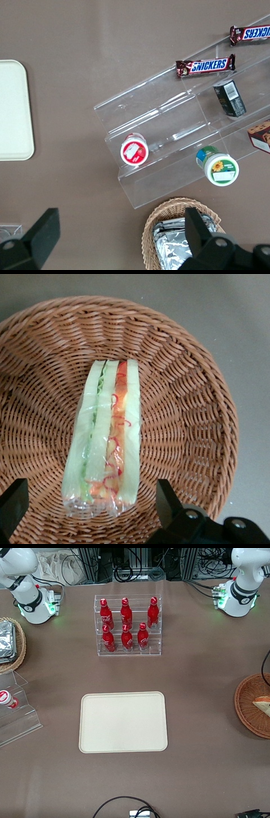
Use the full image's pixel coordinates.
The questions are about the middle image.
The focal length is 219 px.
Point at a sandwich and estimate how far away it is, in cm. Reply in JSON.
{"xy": [106, 437], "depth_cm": 15.9}
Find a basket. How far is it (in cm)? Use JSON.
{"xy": [1, 414], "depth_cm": 24.2}
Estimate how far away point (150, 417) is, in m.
0.25
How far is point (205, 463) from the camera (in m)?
0.24
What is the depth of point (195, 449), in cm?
25.1
